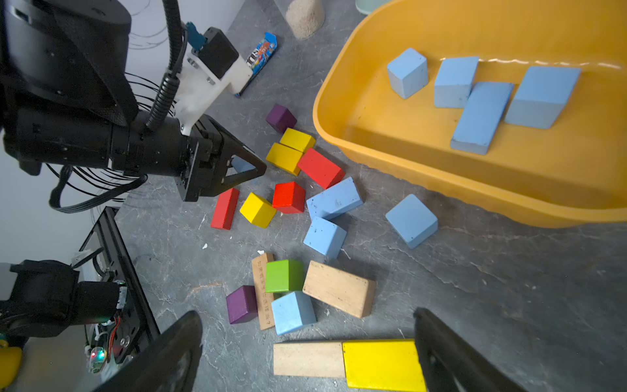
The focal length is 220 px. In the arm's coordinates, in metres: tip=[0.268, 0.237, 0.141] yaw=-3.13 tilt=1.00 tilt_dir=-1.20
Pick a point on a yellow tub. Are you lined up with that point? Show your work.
Yellow tub: at (338, 85)
Where the gripper would land if it went straight down: (377, 314)
Error right in the image ≈ -0.002 m
Error up in the image ≈ 0.218 m
Image right, in the arm's axes = (cos(yaw), sin(yaw)) = (cos(-3.13), sin(-3.13)) = (-1.000, -0.012)
Image up, in the arm's axes = (-sin(yaw), cos(yaw)) = (0.012, -1.000)
Move = error right × image right + error up × image up = -0.002 × (-1.000, -0.012) + 0.218 × (0.012, -1.000) = (0.005, -0.218) m
Goal = tip + move = (0.268, 0.237) + (0.005, -0.218) = (0.273, 0.019) m
Length of the move = √(0.005² + (-0.218)²) = 0.218 m
Lined up (within 0.02 m)? 0.218 ≥ 0.02, so no
